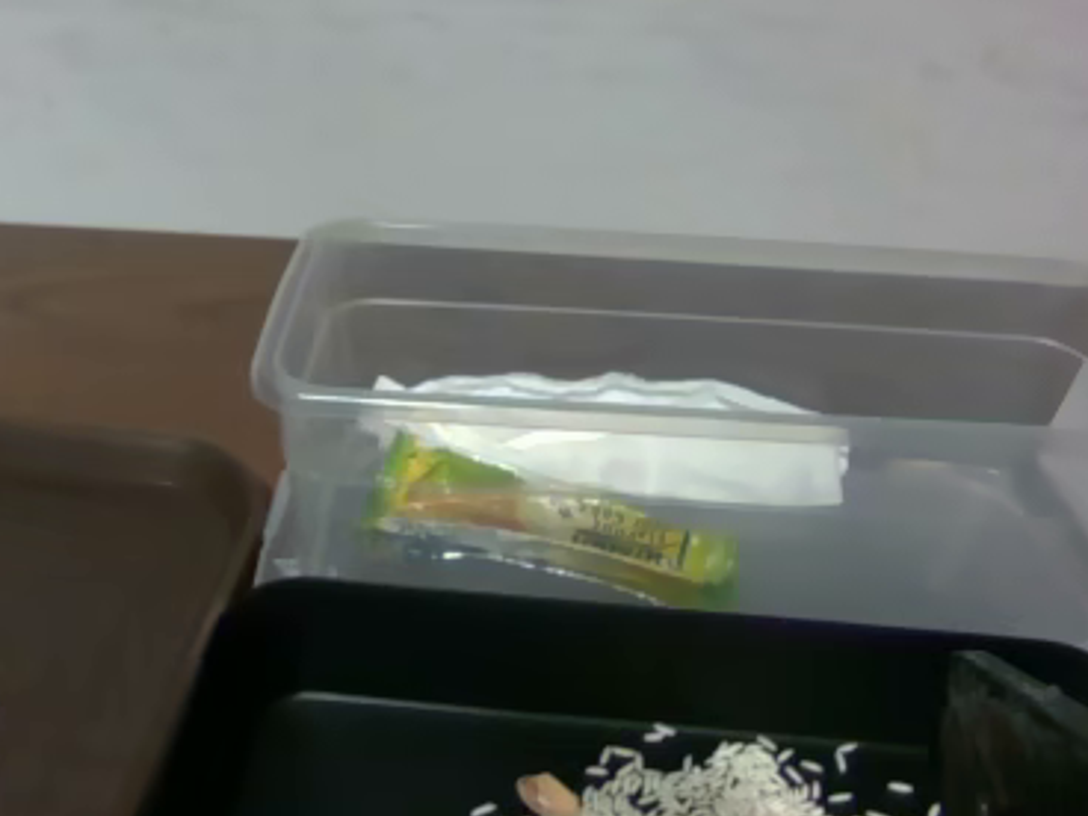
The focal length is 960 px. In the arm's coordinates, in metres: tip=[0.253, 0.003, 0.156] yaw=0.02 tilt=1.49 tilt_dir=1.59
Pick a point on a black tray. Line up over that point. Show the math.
Black tray: at (385, 696)
Going straight down, the gripper lands: below the image
Error right in the image ≈ -0.019 m
Error up in the image ≈ 0.151 m
Image right, in the arm's axes = (cos(yaw), sin(yaw)) = (cos(0.02), sin(0.02)) = (1.000, 0.020)
Image up, in the arm's axes = (-sin(yaw), cos(yaw)) = (-0.020, 1.000)
Move = error right · image right + error up · image up = -0.019 · (1.000, 0.020) + 0.151 · (-0.020, 1.000) = (-0.022, 0.151) m
Target = tip + move = (0.253, 0.003) + (-0.022, 0.151) = (0.231, 0.154) m
Length of the move = √((-0.022)² + 0.151²) = 0.153 m
Lined up to begin with (within 0.02 m)? 0.153 ≥ 0.02, so no
